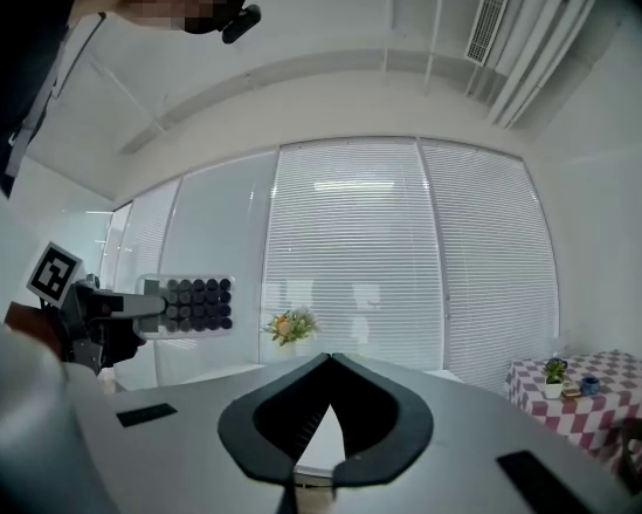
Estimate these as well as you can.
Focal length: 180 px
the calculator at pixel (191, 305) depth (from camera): 21.3 centimeters
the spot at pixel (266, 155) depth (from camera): 128.3 centimeters
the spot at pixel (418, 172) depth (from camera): 102.4 centimeters
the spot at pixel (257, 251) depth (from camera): 110.1 centimeters
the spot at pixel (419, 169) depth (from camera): 102.7 centimeters
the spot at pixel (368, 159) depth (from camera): 111.4 centimeters
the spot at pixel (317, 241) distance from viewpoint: 104.7 centimeters
